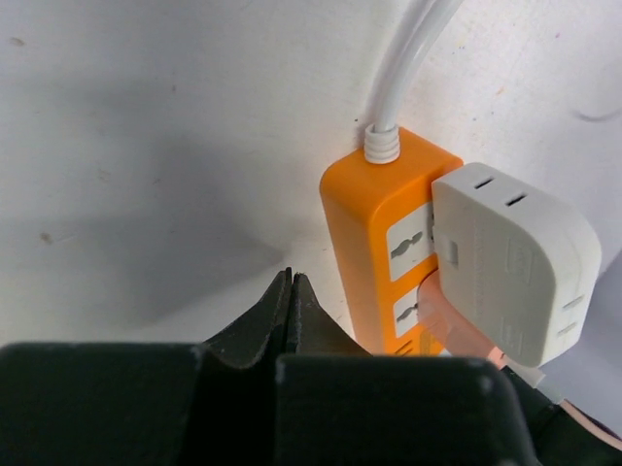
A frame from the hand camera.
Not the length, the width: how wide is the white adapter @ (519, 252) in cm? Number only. 6.4
